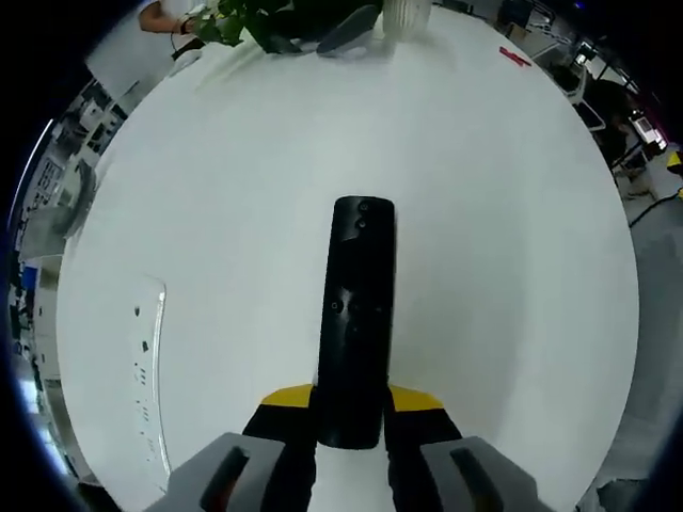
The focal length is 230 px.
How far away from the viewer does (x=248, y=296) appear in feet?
0.463

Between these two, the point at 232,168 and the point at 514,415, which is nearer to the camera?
the point at 514,415

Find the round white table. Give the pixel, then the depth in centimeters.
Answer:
(512,267), 13.8 centimeters

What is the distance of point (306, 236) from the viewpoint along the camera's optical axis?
0.485 feet

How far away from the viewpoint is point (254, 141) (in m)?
0.171

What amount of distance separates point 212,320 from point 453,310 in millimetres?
166

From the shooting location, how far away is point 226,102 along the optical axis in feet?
0.636

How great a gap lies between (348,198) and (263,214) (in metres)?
0.069

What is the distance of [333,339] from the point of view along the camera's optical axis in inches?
4.30

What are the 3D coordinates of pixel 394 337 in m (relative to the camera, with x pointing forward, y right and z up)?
(0.132, 0.025, -0.039)

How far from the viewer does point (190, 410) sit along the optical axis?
124 millimetres

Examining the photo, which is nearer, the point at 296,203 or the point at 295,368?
the point at 295,368

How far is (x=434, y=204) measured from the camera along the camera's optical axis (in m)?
0.150

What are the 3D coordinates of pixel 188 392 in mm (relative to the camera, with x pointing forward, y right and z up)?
(127, -134, -96)

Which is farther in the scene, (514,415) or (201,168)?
(201,168)

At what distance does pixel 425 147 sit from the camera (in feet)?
0.529

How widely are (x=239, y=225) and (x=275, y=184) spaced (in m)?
0.043

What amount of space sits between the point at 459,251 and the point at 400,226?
1.73 inches
